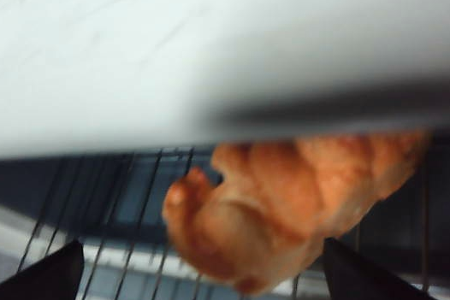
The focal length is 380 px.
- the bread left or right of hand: Right
